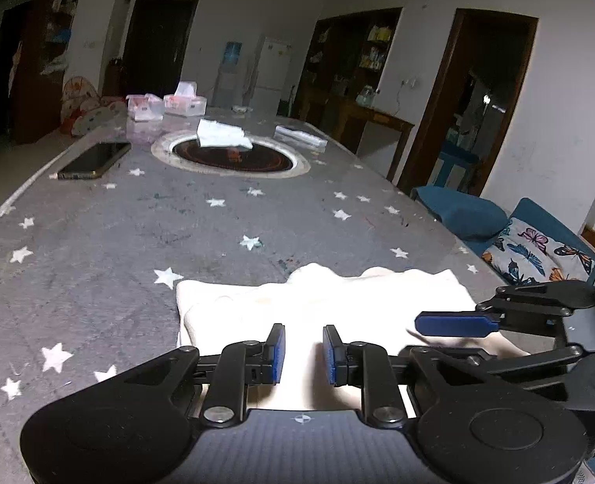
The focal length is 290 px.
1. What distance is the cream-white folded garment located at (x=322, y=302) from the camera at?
20.5cm.
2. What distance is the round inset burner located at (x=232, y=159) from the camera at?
51.4cm.
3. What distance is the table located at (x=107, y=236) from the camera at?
23.7cm.
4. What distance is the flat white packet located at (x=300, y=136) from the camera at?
76.8cm.
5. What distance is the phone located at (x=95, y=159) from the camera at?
36.7cm.
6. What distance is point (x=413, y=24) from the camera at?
220.0cm.
